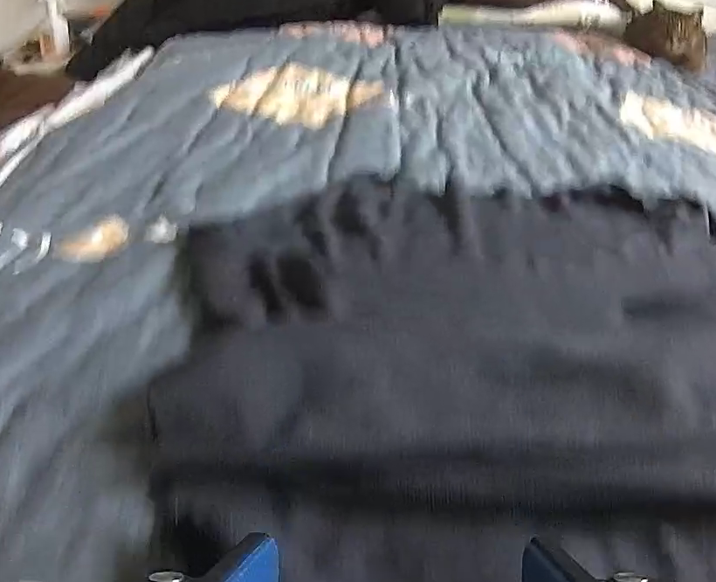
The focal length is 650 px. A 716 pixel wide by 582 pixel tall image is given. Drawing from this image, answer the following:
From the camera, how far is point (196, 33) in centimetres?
125.8

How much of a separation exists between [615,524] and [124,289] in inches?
12.05

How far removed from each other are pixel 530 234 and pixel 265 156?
0.27 meters

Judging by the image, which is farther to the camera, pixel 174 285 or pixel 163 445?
pixel 174 285

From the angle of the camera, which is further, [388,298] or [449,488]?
[388,298]

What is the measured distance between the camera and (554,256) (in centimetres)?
44.4

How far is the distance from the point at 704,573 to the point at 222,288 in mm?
294

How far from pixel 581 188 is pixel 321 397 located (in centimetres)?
34.1

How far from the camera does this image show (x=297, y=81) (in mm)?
848

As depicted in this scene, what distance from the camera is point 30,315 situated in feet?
1.22

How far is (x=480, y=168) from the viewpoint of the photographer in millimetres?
599

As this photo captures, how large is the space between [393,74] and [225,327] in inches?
25.28

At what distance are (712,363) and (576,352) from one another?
0.284 ft

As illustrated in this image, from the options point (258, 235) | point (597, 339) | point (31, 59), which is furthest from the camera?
point (31, 59)

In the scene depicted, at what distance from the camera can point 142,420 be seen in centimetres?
30.0

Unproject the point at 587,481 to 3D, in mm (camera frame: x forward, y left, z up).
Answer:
(245, -93, -75)

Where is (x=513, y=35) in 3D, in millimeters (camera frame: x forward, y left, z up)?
(1216, -300, 520)

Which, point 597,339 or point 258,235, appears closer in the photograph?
point 597,339

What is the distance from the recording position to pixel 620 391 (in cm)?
30.3

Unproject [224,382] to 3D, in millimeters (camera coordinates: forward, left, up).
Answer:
(292, 61, -41)

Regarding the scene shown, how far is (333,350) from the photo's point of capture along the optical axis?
31.9 centimetres

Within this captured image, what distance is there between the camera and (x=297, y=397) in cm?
29.1

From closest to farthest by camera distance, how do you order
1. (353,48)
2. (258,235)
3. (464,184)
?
(258,235)
(464,184)
(353,48)
